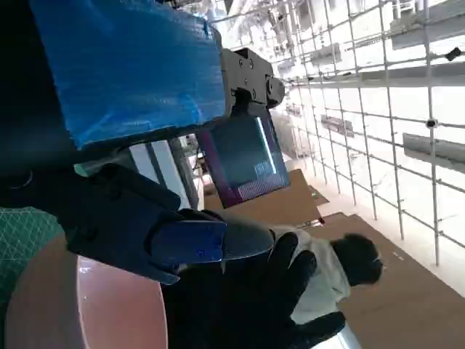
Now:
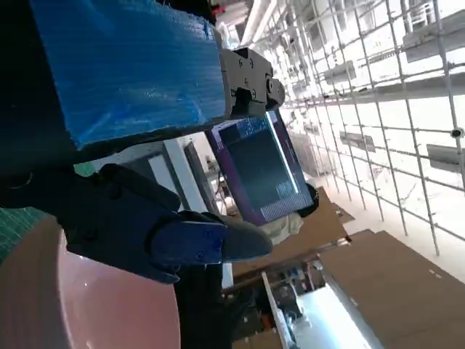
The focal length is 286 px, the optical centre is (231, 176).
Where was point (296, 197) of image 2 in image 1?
[274, 177]
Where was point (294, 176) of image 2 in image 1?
[273, 157]
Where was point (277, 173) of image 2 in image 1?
[257, 153]
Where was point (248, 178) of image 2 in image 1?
[227, 157]
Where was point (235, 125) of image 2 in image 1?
hidden
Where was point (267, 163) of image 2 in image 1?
[246, 143]
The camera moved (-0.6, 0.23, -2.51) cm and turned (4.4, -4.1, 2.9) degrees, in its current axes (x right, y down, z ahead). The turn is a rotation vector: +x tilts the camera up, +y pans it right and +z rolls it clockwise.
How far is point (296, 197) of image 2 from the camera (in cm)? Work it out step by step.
Match in image 1: (274, 177)
Lens distortion: small
Without the rotation = (274, 177) rotated by (-4.4, 4.1, -2.9) degrees = (296, 196)
Parallax in y = 196 − 197 = -1 px, too small to triangulate
Depth by eye ≈ 142.9 cm
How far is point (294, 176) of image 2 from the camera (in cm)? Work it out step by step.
Match in image 1: (273, 157)
Lens distortion: small
Without the rotation = (273, 157) rotated by (-4.4, 4.1, -2.9) degrees = (294, 176)
Parallax in x = 294 − 294 = 0 px, too small to triangulate
Depth by eye ≈ 140.6 cm
